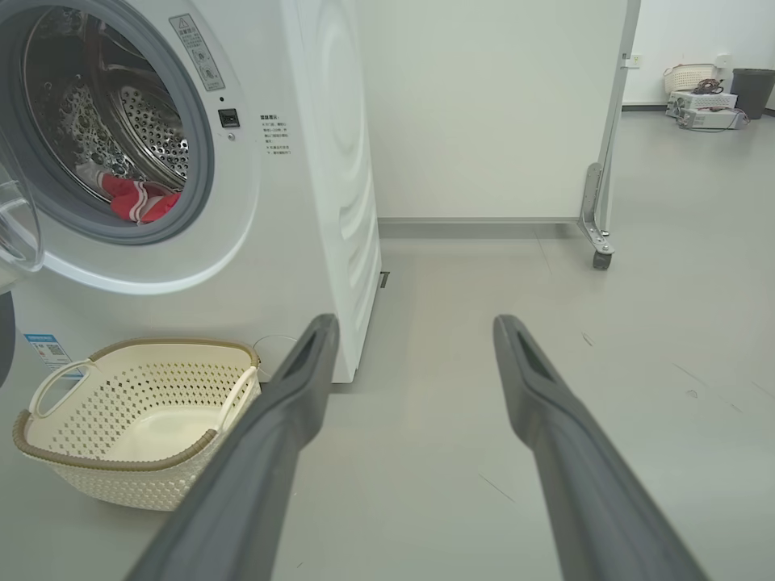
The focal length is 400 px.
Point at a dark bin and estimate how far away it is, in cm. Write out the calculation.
Pixel: (753, 79)
Edge pixels: (751, 119), (757, 68)
Size in the image = sqrt((757 - 751)^2 + (119 - 68)^2) = 51 px
Actual size: about 29.5 cm
Distance from the camera = focal length * actual size / size in the image = 400 * 29.5 / 51 = 231.4 cm
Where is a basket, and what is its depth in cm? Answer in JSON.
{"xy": [129, 436], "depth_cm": 64.6}
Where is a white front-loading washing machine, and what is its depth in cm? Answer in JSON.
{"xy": [186, 98], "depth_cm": 46.0}
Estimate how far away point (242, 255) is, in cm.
56.3
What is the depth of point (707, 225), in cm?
127.4
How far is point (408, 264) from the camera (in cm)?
113.4
